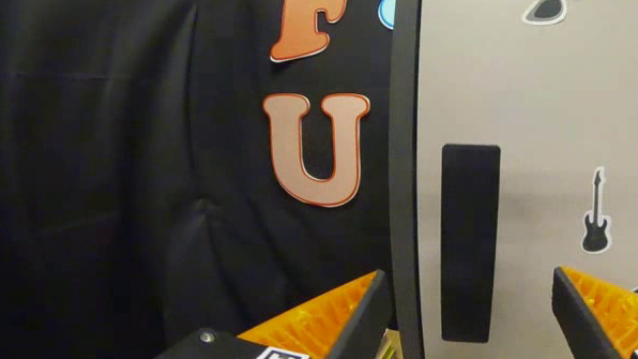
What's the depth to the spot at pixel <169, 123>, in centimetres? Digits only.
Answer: 96.1
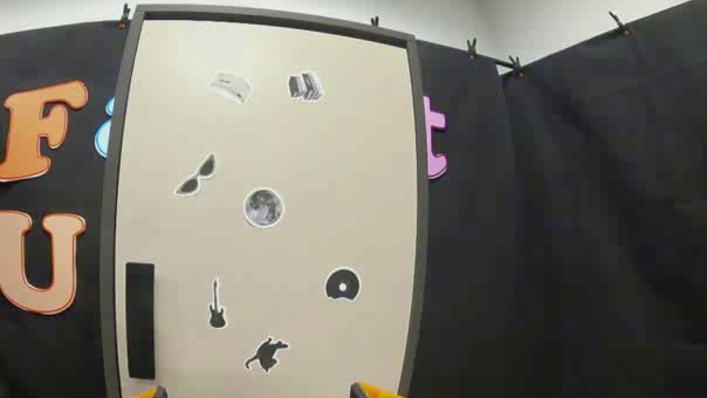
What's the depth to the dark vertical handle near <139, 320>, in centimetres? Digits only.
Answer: 29.7
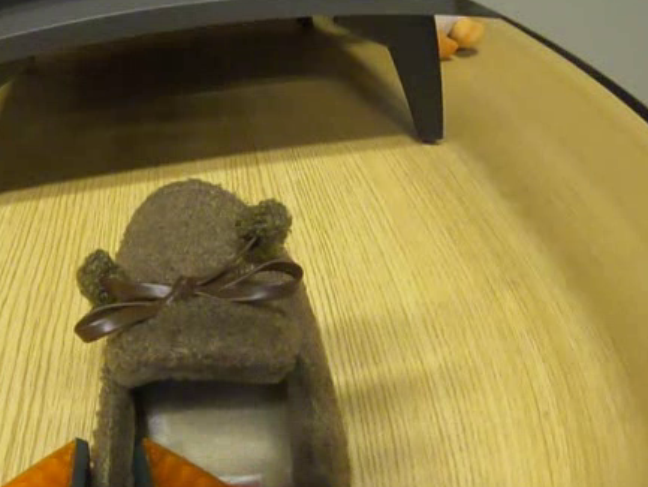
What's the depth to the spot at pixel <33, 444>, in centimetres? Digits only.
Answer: 15.3
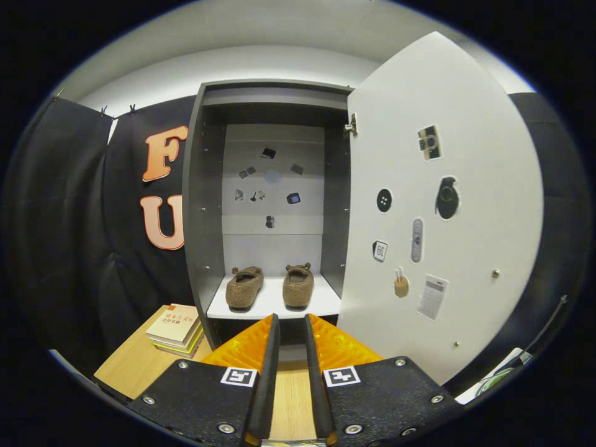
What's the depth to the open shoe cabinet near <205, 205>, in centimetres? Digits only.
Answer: 44.3
